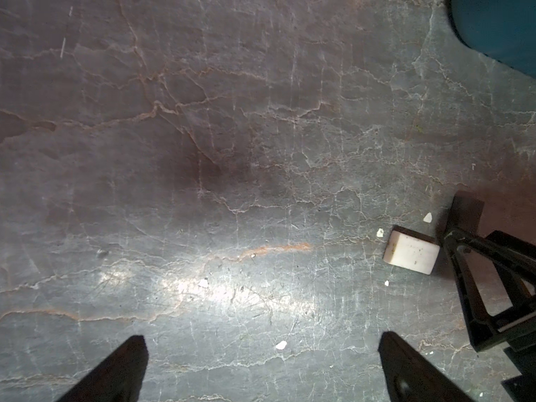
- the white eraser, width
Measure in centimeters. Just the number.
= 2.4
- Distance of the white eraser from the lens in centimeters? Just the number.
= 19.3
